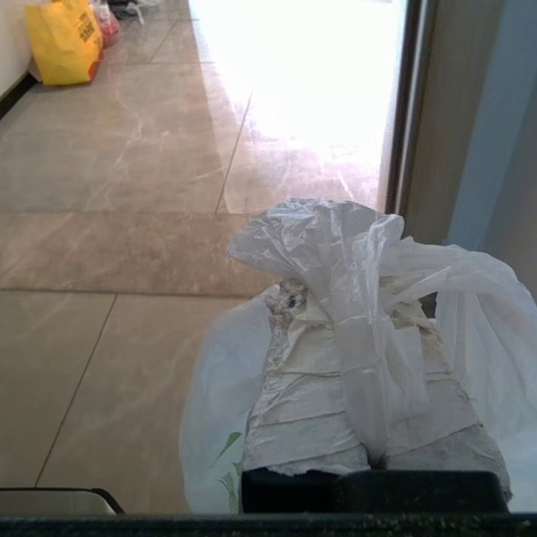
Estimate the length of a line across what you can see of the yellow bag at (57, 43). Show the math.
Actual size ≈ 24.3 cm
Endpoints: (32, 48), (101, 35)
Size in pixels = sqrt((101 - 32)^2 + (48 - 35)^2) = 70 px
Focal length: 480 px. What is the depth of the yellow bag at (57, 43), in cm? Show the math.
Depth = focal length * actual size / size in pixels = 480 * 24.3 / 70 = 166.6 cm
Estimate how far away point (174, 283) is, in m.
1.02
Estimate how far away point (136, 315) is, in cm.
96.7
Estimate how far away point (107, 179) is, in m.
1.28
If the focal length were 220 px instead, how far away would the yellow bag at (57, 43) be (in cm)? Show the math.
Depth = focal length * actual size / size in pixels = 220 * 24.3 / 70 = 76.4 cm
